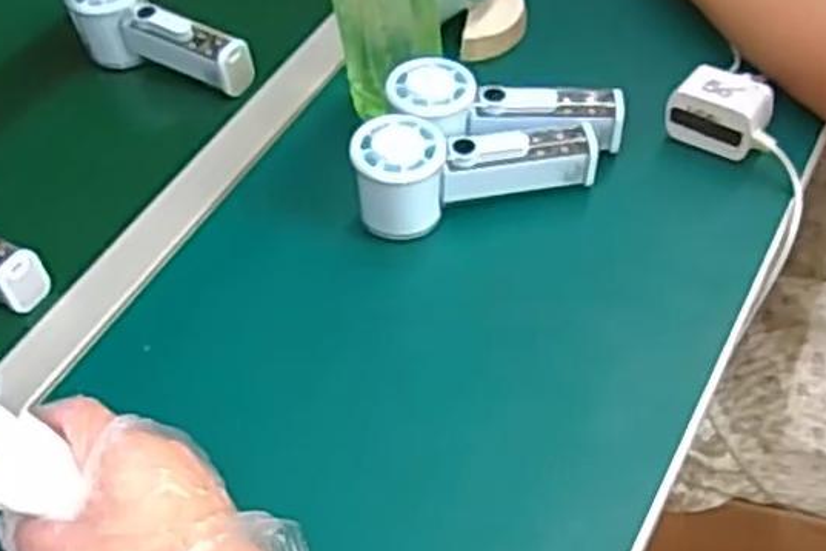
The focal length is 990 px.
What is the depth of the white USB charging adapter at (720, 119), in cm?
66.6
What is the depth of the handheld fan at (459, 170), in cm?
63.6
